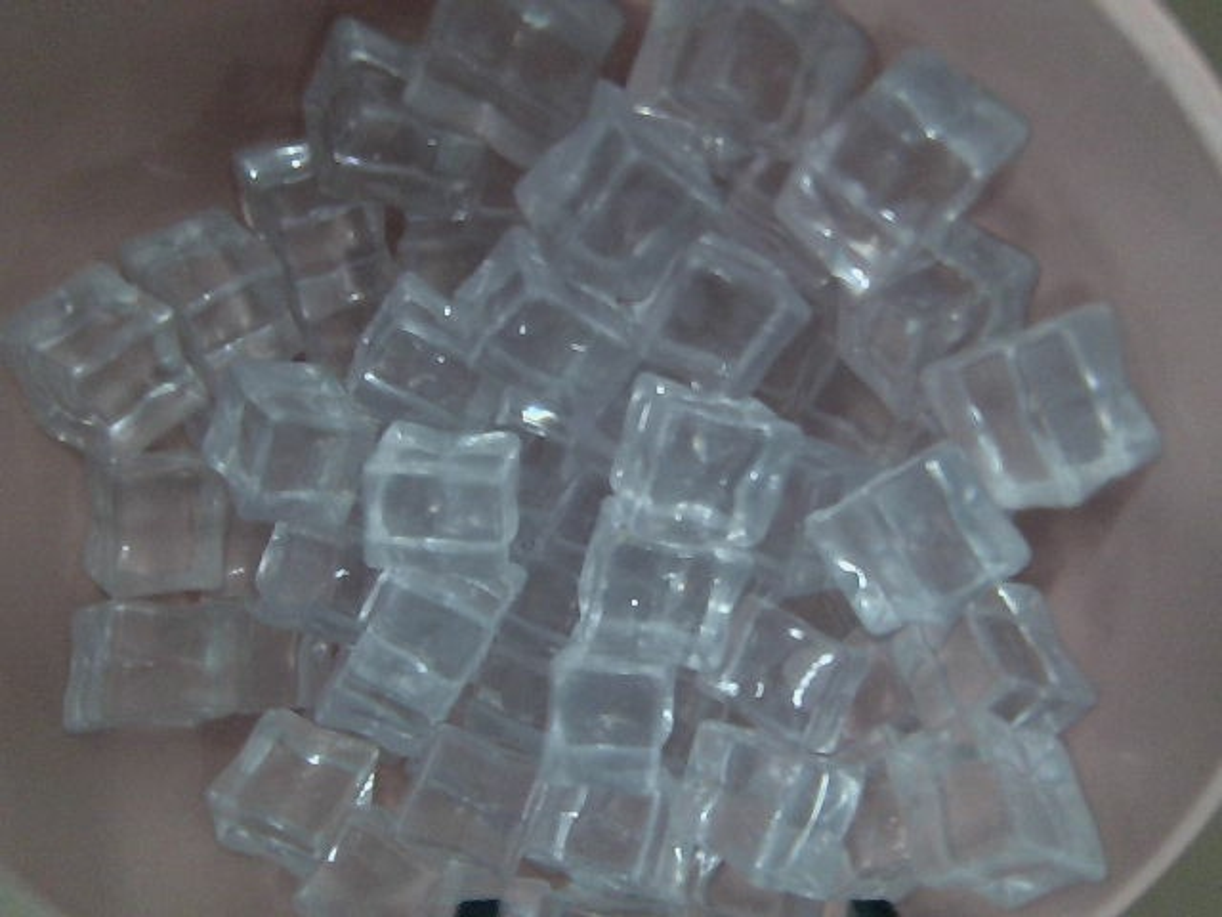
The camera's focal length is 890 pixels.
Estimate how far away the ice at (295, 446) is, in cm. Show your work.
Real size ≈ 2.8 cm
Edges: (213, 422), (359, 465)
Size in pixels = √((359 − 213)² + (465 − 422)²) = 152 px
Depth = focal length × real size ÷ size in pixels = 890 × 2.8 ÷ 152 = 16.4 cm
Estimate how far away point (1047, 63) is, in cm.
9.9
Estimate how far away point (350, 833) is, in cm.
17.5
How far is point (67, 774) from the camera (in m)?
0.161
